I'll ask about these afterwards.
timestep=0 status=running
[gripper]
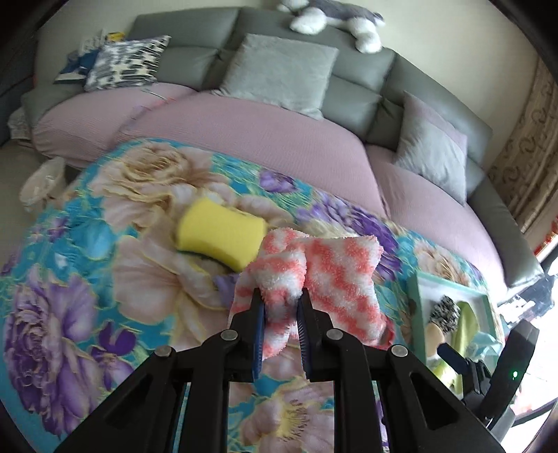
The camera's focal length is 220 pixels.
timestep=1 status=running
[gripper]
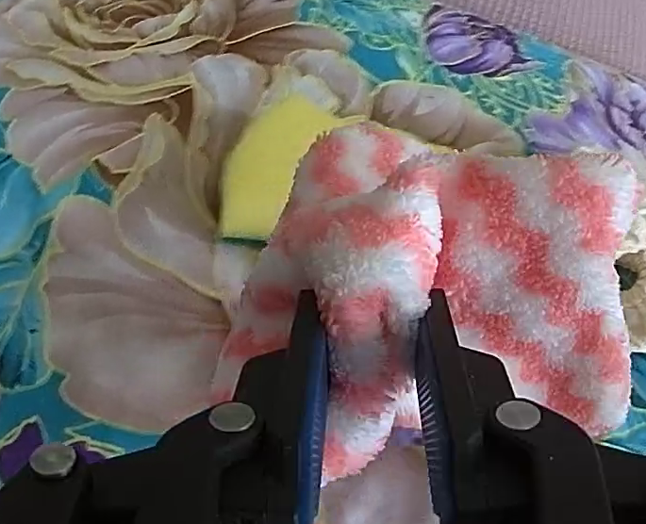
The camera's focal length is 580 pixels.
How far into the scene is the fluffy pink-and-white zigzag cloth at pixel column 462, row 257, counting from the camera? 121 mm
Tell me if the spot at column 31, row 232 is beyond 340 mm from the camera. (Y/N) N
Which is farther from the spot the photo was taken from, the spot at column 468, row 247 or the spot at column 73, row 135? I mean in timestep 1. the spot at column 73, row 135
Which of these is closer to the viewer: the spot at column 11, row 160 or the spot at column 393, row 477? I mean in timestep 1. the spot at column 393, row 477
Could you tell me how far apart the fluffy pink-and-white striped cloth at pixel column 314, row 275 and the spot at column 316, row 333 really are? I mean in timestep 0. 44 mm
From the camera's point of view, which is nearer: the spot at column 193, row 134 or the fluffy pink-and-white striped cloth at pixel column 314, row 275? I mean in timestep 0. the fluffy pink-and-white striped cloth at pixel column 314, row 275
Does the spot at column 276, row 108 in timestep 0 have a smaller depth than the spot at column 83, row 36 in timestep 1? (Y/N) N
